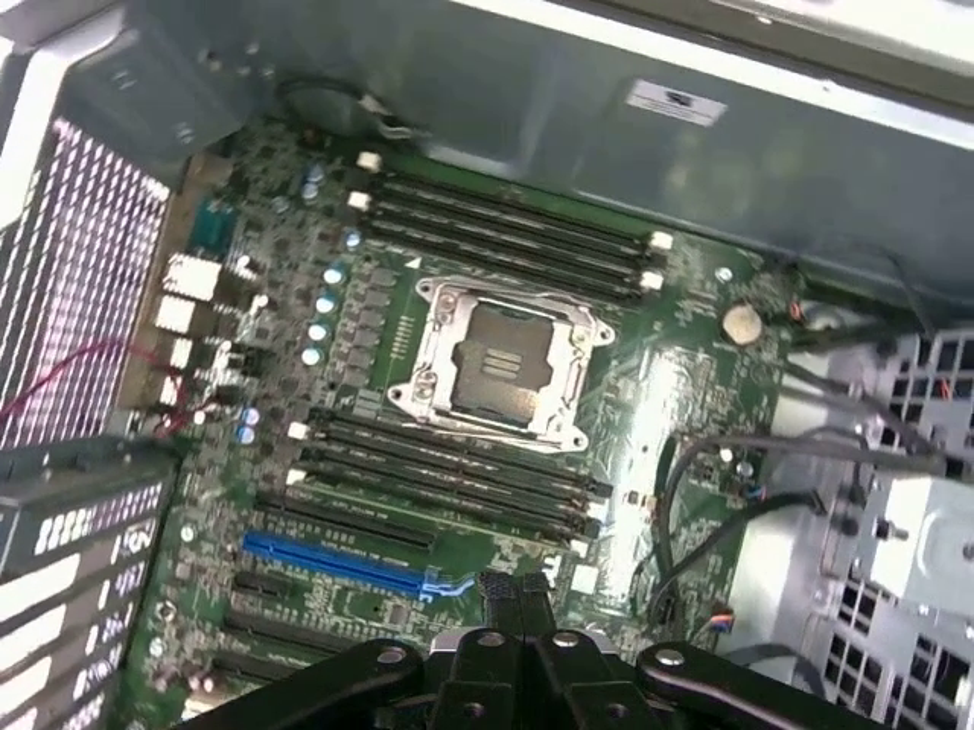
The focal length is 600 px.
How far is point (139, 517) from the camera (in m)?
0.27
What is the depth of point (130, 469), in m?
0.26
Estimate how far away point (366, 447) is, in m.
0.30
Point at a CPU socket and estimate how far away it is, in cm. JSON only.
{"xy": [506, 353], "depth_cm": 30.2}
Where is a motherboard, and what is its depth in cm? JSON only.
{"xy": [445, 364], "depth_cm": 29.6}
